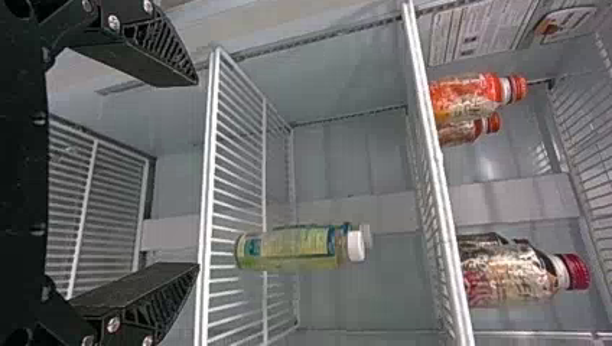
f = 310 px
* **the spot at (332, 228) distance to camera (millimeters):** 431
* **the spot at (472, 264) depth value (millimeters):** 344
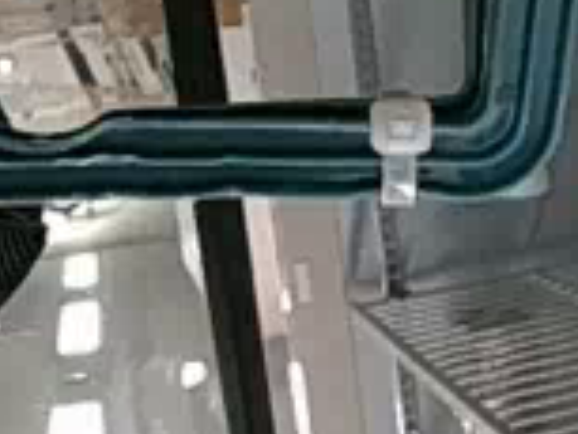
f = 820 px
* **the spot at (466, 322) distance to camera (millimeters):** 605
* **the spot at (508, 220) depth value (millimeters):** 707
